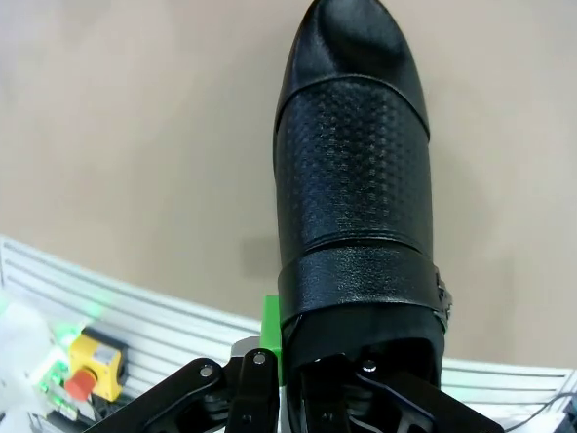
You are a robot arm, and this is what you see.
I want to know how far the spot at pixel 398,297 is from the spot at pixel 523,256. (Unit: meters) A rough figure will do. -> That's roughly 0.19 m.
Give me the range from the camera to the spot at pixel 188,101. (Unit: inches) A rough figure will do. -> Somewhere near 9 in.
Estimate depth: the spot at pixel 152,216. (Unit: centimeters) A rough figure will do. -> It's about 25 cm away.
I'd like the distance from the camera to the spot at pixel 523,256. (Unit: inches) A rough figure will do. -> I'd estimate 9 in.
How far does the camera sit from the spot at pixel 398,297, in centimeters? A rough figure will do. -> 11 cm, roughly.
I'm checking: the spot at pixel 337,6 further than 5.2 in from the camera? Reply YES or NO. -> YES
